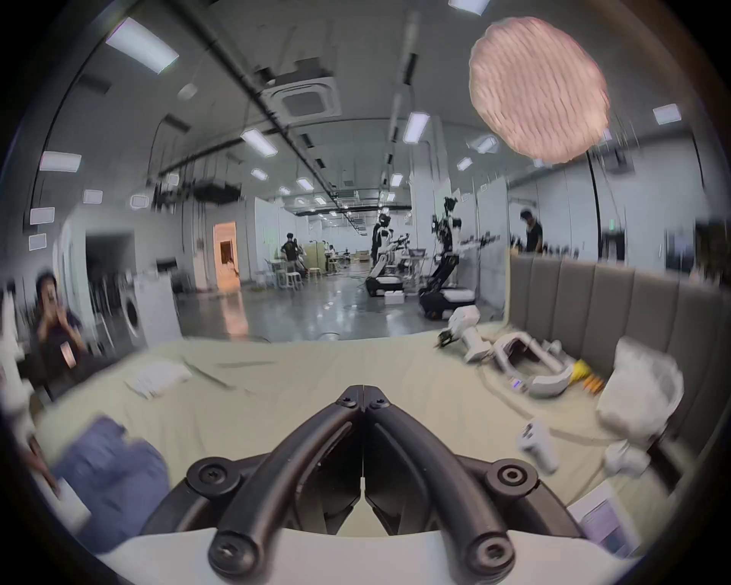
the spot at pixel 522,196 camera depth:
6.30 meters.
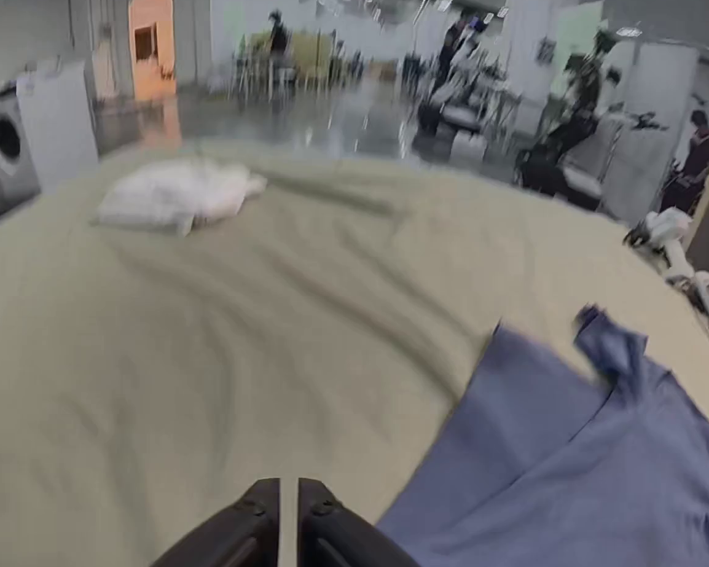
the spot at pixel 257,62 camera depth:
5.04 meters.
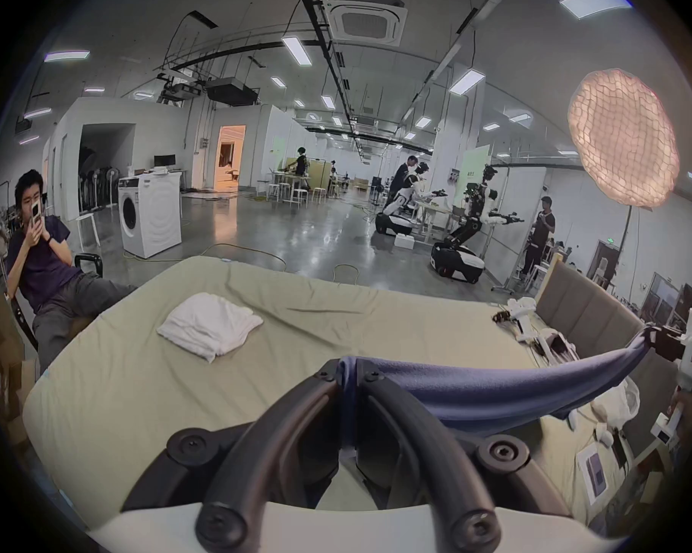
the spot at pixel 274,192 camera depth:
5.54 meters.
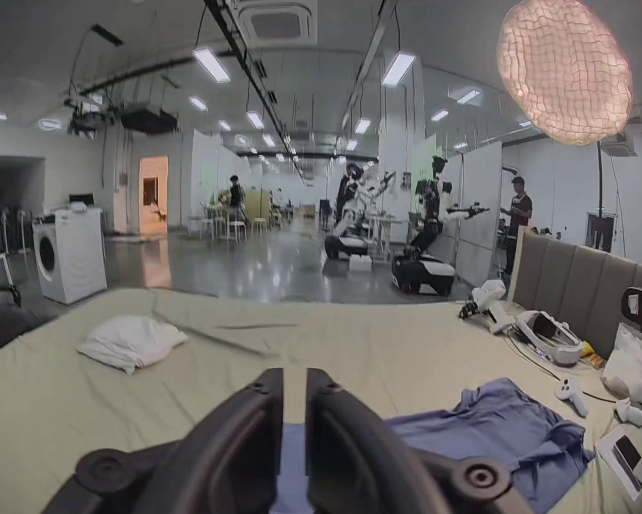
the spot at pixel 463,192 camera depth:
3.14 meters.
